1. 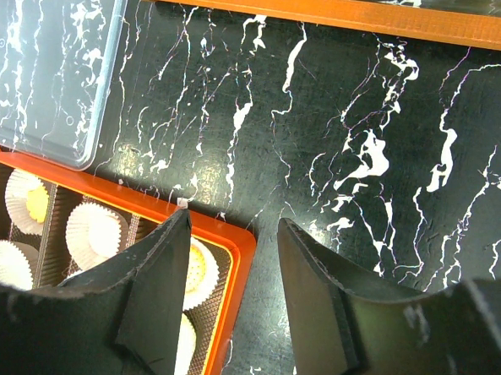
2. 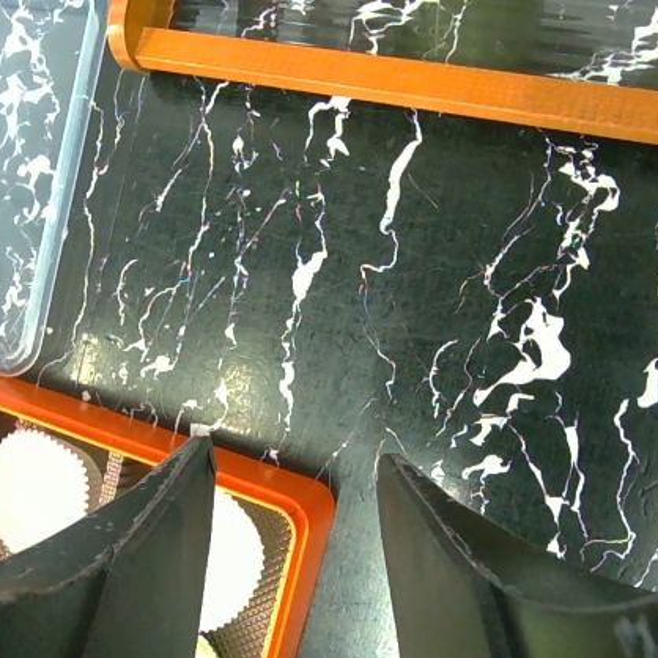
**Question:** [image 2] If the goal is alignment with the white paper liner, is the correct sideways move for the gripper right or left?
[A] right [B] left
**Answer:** B

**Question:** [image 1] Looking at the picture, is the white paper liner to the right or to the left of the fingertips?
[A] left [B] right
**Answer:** A

